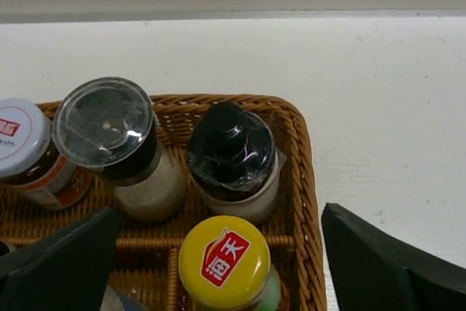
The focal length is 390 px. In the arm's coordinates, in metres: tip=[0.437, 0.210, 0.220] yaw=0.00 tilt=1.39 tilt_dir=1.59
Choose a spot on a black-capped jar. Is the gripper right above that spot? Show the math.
Black-capped jar: at (231, 152)
Spot straight below the gripper: (218, 214)
Offset right in the picture ~ 0.000 m
Offset up in the picture ~ 0.064 m
Picture right, in the arm's axes = (cos(yaw), sin(yaw)) = (cos(0.00), sin(0.00)) = (1.000, 0.000)
Picture up, in the arm's axes = (-sin(yaw), cos(yaw)) = (0.000, 1.000)
Move = offset right * picture right + offset up * picture up = 0.000 * (1.000, 0.000) + 0.064 * (0.000, 1.000) = (0.000, 0.064) m
New position = tip + move = (0.437, 0.210) + (0.000, 0.064) = (0.437, 0.274) m
Length of the move = sqrt(0.000**2 + 0.064**2) = 0.064 m
Lined up (within 0.02 m)? 0.064 >= 0.02, so no
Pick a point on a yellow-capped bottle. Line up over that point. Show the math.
Yellow-capped bottle: at (224, 265)
Spot straight below the gripper: (218, 214)
Offset right in the picture ~ 0.003 m
Offset up in the picture ~ -0.020 m
Picture right, in the arm's axes = (cos(yaw), sin(yaw)) = (cos(0.00), sin(0.00)) = (1.000, 0.000)
Picture up, in the arm's axes = (-sin(yaw), cos(yaw)) = (0.000, 1.000)
Move = offset right * picture right + offset up * picture up = 0.003 * (1.000, 0.000) + (-0.020) * (0.000, 1.000) = (0.003, -0.020) m
New position = tip + move = (0.437, 0.210) + (0.003, -0.020) = (0.440, 0.190) m
Length of the move = sqrt(0.003**2 + (-0.020)**2) = 0.02022 m
Lined up before the move (within 0.02 m)? 0.02022 >= 0.02, so no
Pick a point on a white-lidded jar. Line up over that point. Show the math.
White-lidded jar: at (4, 136)
Spot straight below the gripper: (218, 214)
Offset right in the picture ~ -0.168 m
Offset up in the picture ~ 0.101 m
Picture right, in the arm's axes = (cos(yaw), sin(yaw)) = (cos(0.00), sin(0.00)) = (1.000, 0.000)
Picture up, in the arm's axes = (-sin(yaw), cos(yaw)) = (0.000, 1.000)
Move = offset right * picture right + offset up * picture up = -0.168 * (1.000, 0.000) + 0.101 * (0.000, 1.000) = (-0.168, 0.101) m
New position = tip + move = (0.437, 0.210) + (-0.168, 0.101) = (0.269, 0.311) m
Length of the move = sqrt((-0.168)**2 + 0.101**2) = 0.196 m
Lined up before the move (within 0.02 m)? 0.196 >= 0.02, so no
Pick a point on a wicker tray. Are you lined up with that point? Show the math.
Wicker tray: at (305, 210)
Spot straight below the gripper: (218, 214)
Offset right in the picture ~ 0.048 m
Offset up in the picture ~ 0.054 m
Picture right, in the arm's axes = (cos(yaw), sin(yaw)) = (cos(0.00), sin(0.00)) = (1.000, 0.000)
Picture up, in the arm's axes = (-sin(yaw), cos(yaw)) = (0.000, 1.000)
Move = offset right * picture right + offset up * picture up = 0.048 * (1.000, 0.000) + 0.054 * (0.000, 1.000) = (0.048, 0.054) m
New position = tip + move = (0.437, 0.210) + (0.048, 0.054) = (0.485, 0.264) m
Length of the move = sqrt(0.048**2 + 0.054**2) = 0.072 m
Lined up (within 0.02 m)? 0.072 >= 0.02, so no
